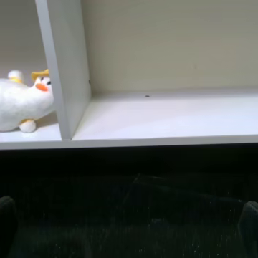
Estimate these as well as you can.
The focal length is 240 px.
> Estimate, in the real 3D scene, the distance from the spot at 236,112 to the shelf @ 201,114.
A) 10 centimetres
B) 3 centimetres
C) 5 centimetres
C
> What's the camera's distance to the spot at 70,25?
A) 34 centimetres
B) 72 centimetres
A
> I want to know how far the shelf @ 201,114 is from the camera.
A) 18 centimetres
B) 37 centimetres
B
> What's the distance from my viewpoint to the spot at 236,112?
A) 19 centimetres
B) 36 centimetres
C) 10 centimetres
B
